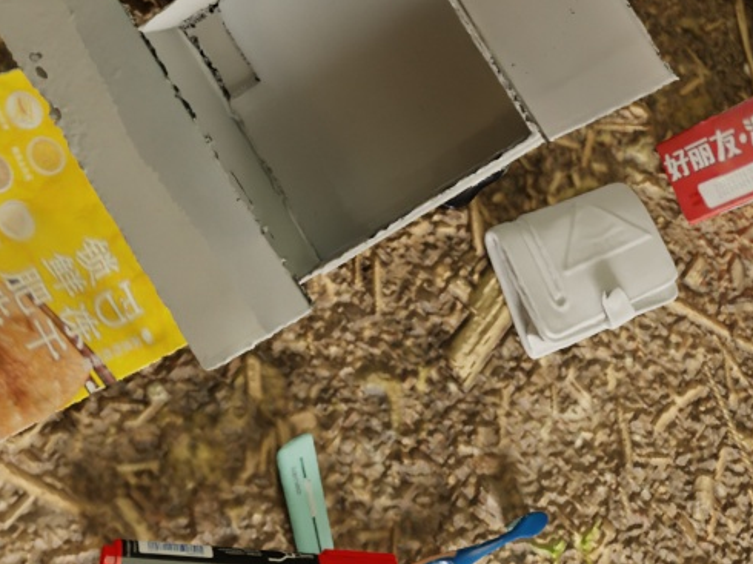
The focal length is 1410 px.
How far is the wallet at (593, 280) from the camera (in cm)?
84.3
